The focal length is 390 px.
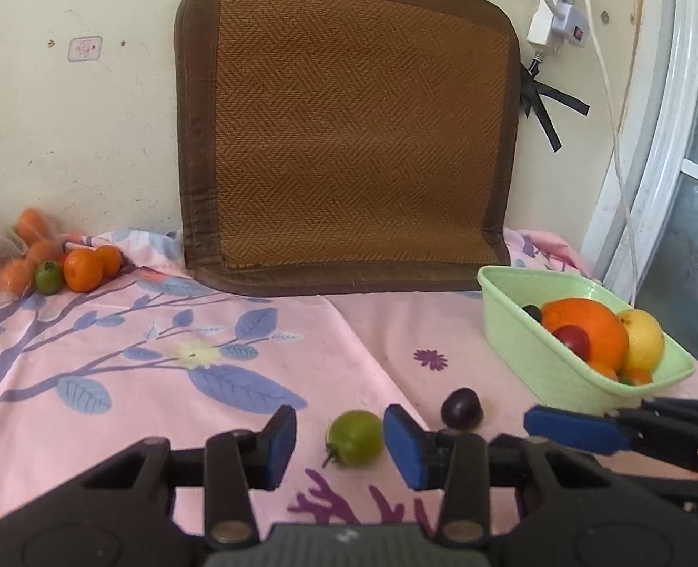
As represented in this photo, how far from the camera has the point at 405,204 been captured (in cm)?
44.1

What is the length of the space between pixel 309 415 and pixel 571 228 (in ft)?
1.916

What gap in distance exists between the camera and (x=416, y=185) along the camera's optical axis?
1.409 ft

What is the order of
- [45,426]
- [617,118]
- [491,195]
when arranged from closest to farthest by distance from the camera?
[45,426] → [491,195] → [617,118]

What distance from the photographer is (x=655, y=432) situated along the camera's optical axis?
130mm

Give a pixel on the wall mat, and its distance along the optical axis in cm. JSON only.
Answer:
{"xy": [349, 135], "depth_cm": 37.9}

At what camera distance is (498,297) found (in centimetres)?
27.4

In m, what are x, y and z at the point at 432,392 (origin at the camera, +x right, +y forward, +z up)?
(0.054, 0.240, -0.069)

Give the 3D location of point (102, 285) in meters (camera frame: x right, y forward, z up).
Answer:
(-0.219, 0.299, 0.003)

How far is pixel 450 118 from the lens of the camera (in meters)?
0.404

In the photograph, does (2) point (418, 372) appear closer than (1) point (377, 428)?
No

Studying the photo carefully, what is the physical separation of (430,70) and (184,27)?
9.83 inches

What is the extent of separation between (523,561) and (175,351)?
23.5 centimetres

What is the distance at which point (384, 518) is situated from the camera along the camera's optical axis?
0.152 m

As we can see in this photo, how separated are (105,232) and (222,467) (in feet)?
1.192

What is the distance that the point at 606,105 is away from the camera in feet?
1.629

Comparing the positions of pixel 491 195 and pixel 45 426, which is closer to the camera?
pixel 45 426

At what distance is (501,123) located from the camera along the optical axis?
0.424 m
